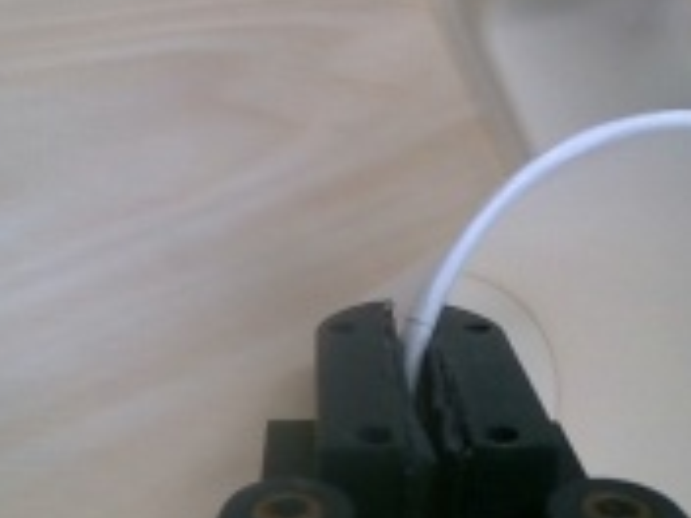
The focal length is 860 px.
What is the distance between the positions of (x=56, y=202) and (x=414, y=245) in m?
0.096

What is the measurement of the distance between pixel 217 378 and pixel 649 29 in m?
0.205

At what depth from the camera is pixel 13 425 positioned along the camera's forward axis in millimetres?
172

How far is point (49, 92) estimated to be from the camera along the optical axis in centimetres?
19.7

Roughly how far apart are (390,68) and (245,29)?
0.046 m

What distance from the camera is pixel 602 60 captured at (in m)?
0.288

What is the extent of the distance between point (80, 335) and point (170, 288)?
0.024 metres

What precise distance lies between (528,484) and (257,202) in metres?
0.146

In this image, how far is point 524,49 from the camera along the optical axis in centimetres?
26.8

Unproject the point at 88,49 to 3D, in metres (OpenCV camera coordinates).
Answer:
(-0.061, -0.050, 0.205)

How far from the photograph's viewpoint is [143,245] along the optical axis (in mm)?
197

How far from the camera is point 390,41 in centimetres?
25.5

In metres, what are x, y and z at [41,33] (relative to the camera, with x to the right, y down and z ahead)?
(-0.071, -0.052, 0.200)

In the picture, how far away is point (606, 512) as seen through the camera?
0.074 metres

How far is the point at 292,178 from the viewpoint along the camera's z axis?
0.733ft

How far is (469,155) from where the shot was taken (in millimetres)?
259

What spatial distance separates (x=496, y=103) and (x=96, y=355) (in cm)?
14.4

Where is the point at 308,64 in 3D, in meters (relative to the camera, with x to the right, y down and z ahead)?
(-0.010, -0.053, 0.237)
